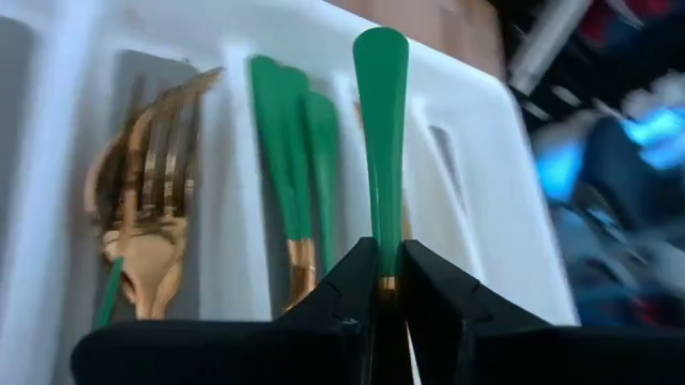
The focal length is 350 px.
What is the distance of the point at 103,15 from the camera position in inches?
5.12

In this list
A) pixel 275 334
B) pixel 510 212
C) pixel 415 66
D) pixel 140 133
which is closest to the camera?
pixel 275 334

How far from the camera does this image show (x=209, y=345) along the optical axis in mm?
35

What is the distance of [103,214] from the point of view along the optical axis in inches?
4.15

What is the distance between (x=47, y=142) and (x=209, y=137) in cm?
5.1

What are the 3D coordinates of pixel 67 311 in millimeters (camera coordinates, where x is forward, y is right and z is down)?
(97, -79, 33)

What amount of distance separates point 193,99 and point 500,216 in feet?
0.646

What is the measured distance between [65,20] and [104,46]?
0.044 feet

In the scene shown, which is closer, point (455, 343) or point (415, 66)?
point (455, 343)

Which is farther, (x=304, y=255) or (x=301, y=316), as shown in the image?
(x=304, y=255)

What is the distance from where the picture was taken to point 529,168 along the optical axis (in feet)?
0.722

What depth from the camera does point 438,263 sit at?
0.085 metres

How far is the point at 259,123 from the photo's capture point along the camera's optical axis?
0.503 ft

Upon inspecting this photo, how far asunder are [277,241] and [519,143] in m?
0.170

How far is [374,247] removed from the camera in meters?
0.097

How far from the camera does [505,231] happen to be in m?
0.228

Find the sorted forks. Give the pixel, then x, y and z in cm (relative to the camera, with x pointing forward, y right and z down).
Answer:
(151, 215), at (11.3, -6.4, 0.6)

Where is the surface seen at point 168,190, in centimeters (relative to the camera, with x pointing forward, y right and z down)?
(12.0, -6.2, -0.2)
